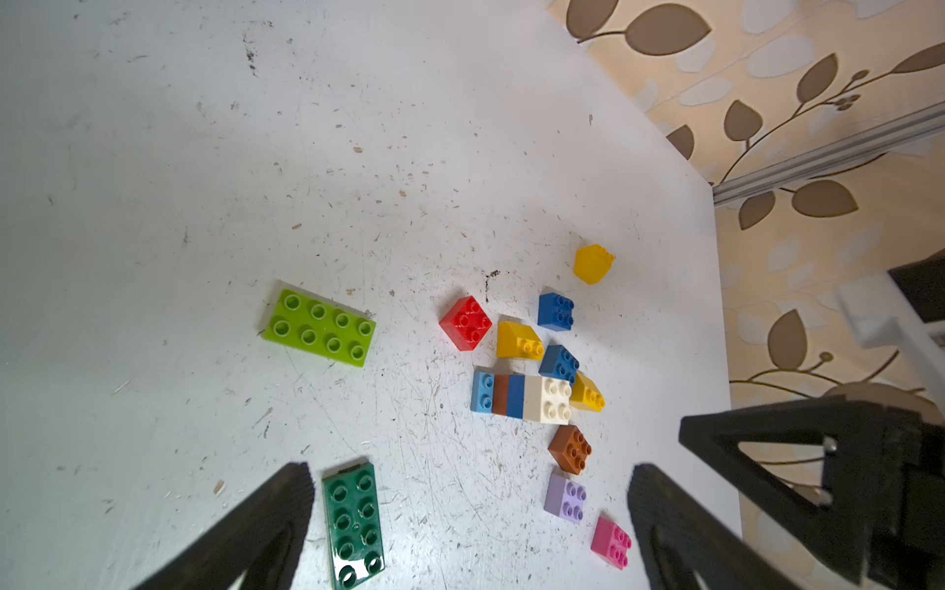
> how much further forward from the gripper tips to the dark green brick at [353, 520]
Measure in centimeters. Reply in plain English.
Projected onto the approach axis, the distance from the fingertips to the dark green brick at [353, 520] comes to 6 centimeters.
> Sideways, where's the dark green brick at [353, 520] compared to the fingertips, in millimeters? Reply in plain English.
Taken left-right from the claw, the dark green brick at [353, 520] is located 75 millimeters to the left.
